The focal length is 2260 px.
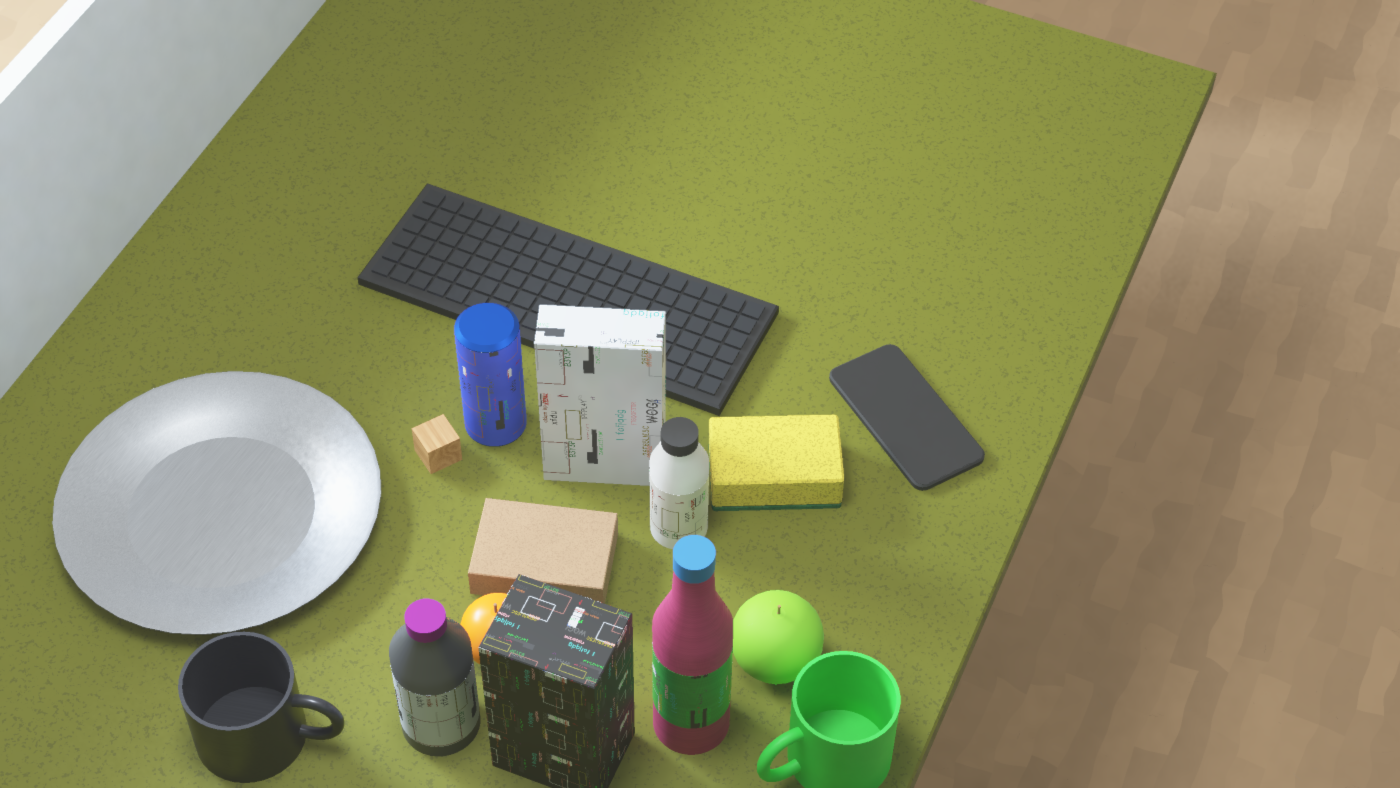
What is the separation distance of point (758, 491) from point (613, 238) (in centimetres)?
33.5

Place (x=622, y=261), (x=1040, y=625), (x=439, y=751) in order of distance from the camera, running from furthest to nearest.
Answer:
1. (x=1040, y=625)
2. (x=622, y=261)
3. (x=439, y=751)

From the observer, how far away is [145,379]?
6.468ft

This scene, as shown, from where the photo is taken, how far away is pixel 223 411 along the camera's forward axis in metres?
1.94

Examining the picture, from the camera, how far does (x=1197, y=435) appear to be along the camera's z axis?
2735mm

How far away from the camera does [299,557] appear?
1.85 meters

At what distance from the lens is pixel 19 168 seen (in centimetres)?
186.7

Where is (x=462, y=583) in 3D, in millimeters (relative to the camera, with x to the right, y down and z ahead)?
(-194, 155, 1842)

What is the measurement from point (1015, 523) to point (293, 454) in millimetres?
613

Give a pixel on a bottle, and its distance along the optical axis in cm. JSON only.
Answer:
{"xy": [678, 483], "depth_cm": 179.5}

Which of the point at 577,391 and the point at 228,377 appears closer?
the point at 577,391

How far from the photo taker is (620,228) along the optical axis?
209.1 centimetres

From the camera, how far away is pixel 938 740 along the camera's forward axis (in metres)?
2.47

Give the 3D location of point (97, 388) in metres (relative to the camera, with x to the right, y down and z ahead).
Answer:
(-0.525, -0.005, 1.964)

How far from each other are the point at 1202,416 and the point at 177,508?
4.484ft

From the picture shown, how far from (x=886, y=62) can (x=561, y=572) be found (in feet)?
2.29

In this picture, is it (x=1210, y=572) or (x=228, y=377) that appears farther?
(x=1210, y=572)

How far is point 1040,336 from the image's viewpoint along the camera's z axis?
2.02m

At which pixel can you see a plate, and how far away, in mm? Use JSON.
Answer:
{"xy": [216, 502], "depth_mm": 1885}
